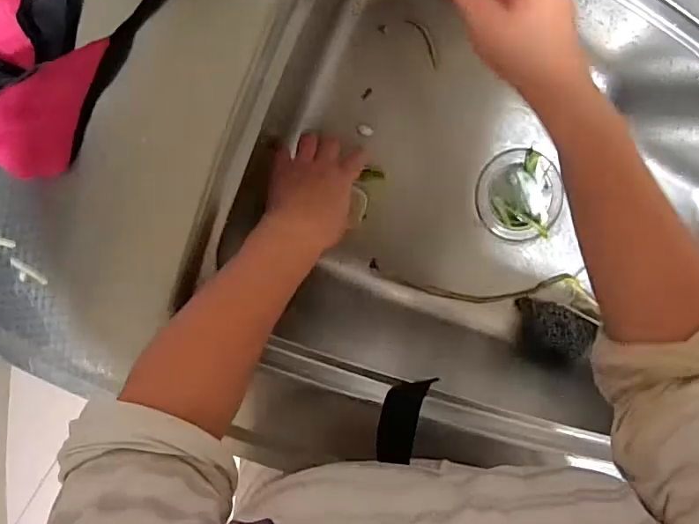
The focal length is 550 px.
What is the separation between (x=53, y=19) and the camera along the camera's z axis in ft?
1.128

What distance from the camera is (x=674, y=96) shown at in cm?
52.6

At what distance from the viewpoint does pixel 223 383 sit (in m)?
0.334

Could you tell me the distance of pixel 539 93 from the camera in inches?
10.88

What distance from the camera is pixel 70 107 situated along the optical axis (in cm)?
35.2

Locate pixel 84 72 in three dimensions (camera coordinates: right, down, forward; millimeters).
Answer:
(-196, -136, 347)

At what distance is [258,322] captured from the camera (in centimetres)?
37.4

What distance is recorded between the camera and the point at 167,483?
264 millimetres

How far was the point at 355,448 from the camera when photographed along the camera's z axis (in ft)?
1.503

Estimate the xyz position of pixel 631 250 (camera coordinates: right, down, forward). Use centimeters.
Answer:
(16.7, -0.6, 29.4)

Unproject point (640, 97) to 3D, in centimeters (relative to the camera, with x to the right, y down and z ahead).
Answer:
(33.3, -19.0, 54.2)

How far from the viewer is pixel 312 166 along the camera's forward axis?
476 mm
